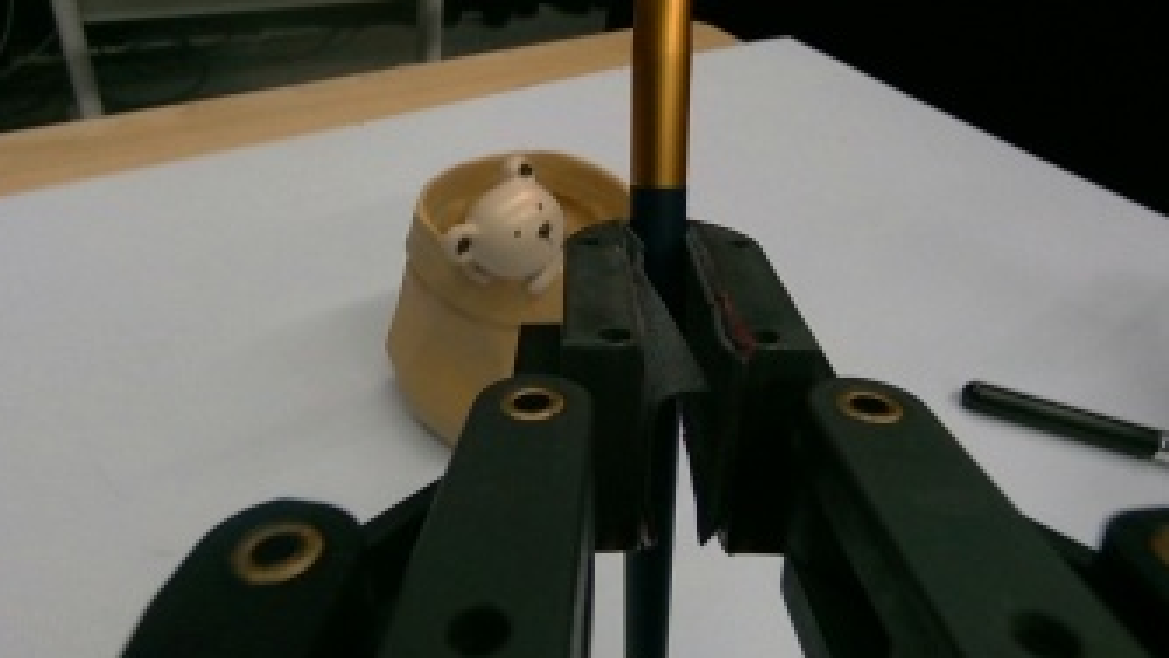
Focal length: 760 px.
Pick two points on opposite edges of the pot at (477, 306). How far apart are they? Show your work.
True span ≈ 10.0 cm
Edge pixels: (404, 396), (555, 152)
Span in pixels = √((555 − 404)² + (396 − 152)²) = 287 px
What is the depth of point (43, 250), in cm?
31.0
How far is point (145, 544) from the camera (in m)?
0.217
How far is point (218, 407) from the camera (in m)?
0.260
